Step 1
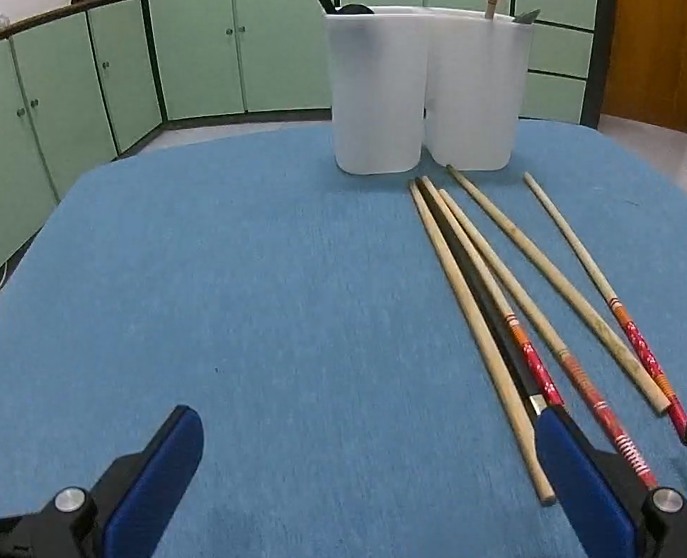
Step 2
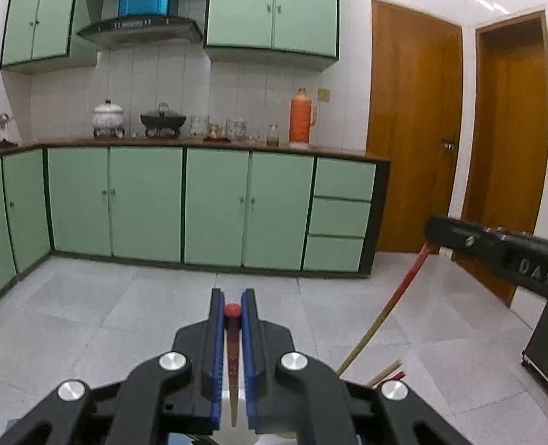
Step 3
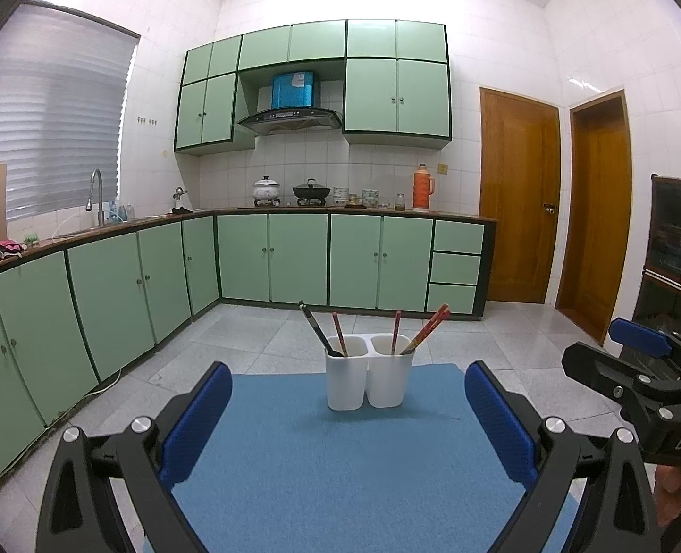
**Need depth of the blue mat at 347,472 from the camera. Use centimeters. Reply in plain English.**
Looks like 34 centimetres.

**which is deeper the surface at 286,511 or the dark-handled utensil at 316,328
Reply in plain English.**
The dark-handled utensil at 316,328 is the more distant one.

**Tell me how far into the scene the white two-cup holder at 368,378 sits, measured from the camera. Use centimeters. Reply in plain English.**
Maybe 47 centimetres.

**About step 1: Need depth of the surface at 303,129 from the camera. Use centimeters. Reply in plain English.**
Somewhere near 41 centimetres.

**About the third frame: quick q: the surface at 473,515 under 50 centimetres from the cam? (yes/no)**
Yes

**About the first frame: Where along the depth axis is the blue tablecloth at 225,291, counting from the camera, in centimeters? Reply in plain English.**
23 centimetres.

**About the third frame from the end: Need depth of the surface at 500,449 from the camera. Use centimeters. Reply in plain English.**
Maybe 15 centimetres.

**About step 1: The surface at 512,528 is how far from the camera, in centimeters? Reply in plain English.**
Estimated at 12 centimetres.

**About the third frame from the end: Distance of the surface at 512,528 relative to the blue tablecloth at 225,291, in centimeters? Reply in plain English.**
Around 18 centimetres.

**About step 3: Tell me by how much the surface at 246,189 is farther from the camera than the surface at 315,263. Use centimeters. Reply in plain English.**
My estimate is 47 centimetres.

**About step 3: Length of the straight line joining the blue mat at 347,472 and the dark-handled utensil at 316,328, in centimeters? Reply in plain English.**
Close to 22 centimetres.

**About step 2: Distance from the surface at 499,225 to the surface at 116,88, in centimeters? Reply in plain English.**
Somewhere around 315 centimetres.

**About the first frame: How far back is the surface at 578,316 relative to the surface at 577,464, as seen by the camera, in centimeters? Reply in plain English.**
Around 11 centimetres, I think.

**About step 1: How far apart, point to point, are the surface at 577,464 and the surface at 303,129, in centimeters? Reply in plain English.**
Around 39 centimetres.

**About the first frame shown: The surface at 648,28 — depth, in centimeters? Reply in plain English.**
I'd say 171 centimetres.

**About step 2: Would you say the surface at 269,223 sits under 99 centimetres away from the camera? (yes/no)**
No

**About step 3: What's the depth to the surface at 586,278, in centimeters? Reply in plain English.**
Roughly 200 centimetres from the viewpoint.

